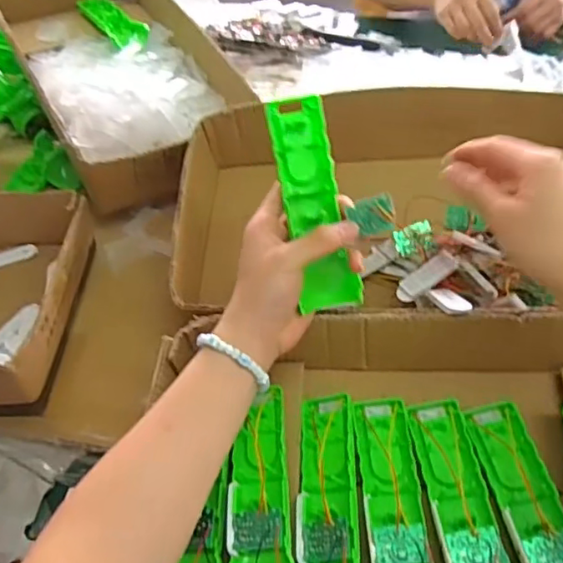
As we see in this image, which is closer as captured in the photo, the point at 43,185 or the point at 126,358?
the point at 126,358

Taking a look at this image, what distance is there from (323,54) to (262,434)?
651 mm

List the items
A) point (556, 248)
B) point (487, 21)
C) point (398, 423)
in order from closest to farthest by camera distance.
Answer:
1. point (556, 248)
2. point (398, 423)
3. point (487, 21)

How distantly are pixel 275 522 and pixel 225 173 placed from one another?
387 millimetres

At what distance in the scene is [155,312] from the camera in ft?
2.081

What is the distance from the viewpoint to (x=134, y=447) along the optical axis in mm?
378

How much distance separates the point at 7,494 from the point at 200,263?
0.885 ft

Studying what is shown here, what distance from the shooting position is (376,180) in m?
0.611

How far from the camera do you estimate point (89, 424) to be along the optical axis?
0.525 m

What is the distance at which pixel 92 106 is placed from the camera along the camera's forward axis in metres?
0.681

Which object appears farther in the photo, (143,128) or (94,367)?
(143,128)

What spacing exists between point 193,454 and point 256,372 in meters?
0.071

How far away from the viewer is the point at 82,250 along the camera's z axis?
1.906 feet

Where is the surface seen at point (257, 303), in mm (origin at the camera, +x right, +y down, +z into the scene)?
(-17, 16, 418)

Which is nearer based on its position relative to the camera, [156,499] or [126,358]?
[156,499]

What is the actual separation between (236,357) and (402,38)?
79.5cm

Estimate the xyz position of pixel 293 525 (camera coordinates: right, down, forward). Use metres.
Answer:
(0.009, 0.176, 0.419)

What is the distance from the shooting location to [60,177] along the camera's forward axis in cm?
72.2

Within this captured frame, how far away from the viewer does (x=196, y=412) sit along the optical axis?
40.1 cm

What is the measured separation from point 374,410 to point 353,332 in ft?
0.221

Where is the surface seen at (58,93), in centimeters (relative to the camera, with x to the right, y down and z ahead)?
(-26.4, -22.3, 69.1)

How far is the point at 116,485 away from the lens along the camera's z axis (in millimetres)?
360

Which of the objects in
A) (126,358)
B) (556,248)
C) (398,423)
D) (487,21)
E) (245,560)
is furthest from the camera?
(487,21)
